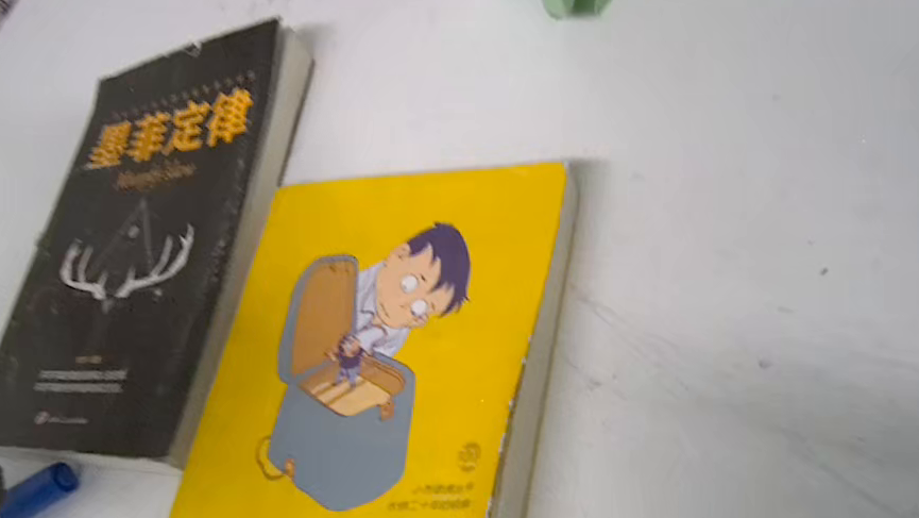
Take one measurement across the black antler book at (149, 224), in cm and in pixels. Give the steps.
True span ≈ 21.0 cm
Endpoints: (71, 452), (214, 39)
Span in pixels = √((214 - 71)² + (452 - 39)²) = 437 px
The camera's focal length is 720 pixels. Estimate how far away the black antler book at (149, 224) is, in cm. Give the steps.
Depth = focal length × true span / span in pixels = 720 × 21.0 / 437 = 34.6 cm
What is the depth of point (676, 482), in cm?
22.1
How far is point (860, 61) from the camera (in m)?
0.25
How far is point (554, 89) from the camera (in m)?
0.30
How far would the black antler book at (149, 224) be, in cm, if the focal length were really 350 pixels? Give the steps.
Depth = focal length × true span / span in pixels = 350 × 21.0 / 437 = 16.8 cm
